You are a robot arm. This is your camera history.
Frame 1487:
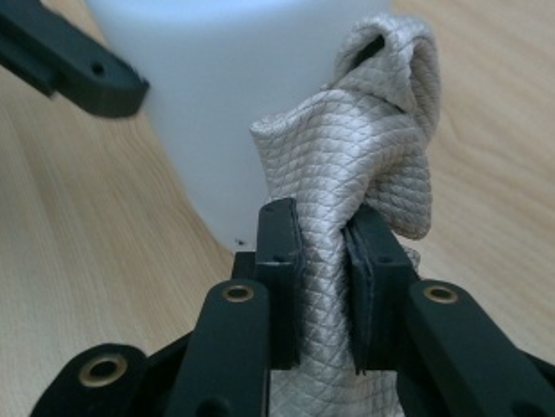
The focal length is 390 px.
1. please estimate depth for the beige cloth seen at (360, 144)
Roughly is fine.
about 0.09 metres
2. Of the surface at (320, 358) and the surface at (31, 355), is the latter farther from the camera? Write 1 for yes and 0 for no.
1
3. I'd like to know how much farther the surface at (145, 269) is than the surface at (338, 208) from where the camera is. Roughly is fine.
about 0.10 metres
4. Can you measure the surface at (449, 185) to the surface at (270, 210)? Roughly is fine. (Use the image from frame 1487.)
about 0.13 metres
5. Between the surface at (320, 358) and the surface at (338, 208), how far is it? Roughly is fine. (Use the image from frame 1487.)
about 0.03 metres
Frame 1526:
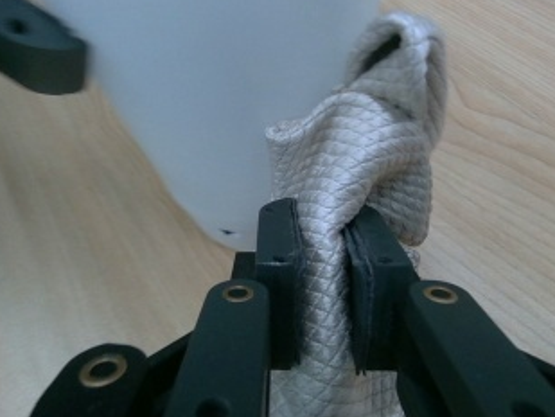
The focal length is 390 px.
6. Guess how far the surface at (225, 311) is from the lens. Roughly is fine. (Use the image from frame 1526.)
about 0.07 metres
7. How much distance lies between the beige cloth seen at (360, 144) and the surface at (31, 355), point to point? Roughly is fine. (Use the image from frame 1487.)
about 0.17 metres
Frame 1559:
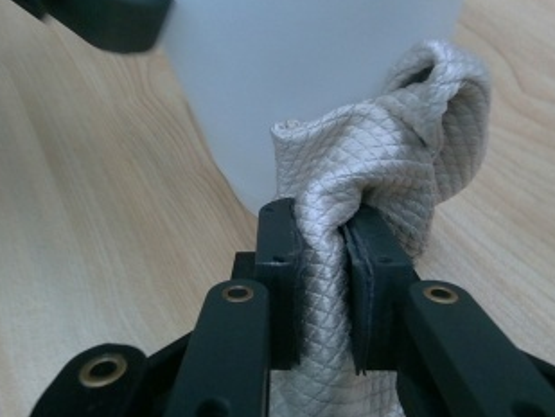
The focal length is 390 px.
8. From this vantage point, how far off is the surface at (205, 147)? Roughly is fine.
about 0.18 metres
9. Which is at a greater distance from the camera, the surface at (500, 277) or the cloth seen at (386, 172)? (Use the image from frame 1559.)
the surface at (500, 277)
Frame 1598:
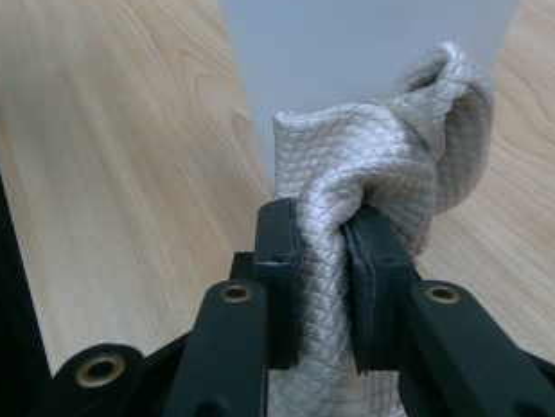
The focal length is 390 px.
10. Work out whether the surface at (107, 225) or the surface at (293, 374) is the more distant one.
the surface at (107, 225)
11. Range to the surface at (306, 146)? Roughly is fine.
about 0.09 metres
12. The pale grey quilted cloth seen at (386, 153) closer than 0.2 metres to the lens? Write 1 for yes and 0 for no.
1
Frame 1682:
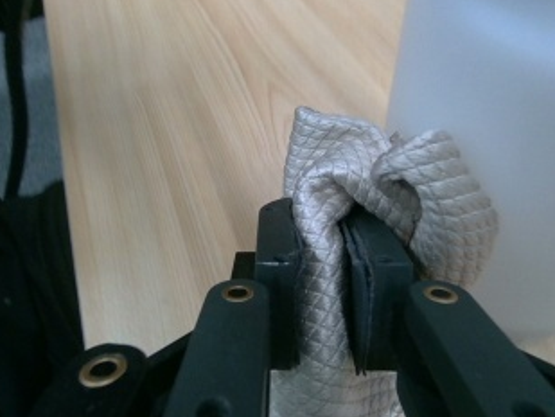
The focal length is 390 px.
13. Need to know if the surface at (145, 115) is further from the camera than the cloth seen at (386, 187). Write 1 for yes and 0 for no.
1
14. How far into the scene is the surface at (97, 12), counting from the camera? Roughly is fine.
about 0.31 metres
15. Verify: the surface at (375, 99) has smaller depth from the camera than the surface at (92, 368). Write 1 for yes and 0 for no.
0
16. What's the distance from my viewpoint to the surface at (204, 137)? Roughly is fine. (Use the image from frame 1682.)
about 0.22 metres
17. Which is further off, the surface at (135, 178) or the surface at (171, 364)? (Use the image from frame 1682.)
the surface at (135, 178)
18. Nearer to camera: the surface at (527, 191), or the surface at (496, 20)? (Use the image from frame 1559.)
the surface at (527, 191)
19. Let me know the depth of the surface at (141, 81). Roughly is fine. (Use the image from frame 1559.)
about 0.21 metres
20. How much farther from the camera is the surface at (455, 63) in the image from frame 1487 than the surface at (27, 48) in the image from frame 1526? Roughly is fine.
0.16 metres
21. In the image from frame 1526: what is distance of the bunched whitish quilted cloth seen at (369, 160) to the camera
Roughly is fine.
about 0.09 metres
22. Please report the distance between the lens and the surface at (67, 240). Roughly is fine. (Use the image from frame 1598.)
about 0.19 metres
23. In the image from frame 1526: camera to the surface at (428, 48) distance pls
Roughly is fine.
about 0.08 metres
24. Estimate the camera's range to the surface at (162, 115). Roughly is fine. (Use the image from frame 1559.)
about 0.20 metres
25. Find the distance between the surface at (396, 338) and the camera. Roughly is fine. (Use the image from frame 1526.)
about 0.08 metres
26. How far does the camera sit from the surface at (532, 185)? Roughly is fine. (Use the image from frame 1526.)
about 0.16 metres
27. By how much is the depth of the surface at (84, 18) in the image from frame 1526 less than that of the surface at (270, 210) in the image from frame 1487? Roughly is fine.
0.02 metres
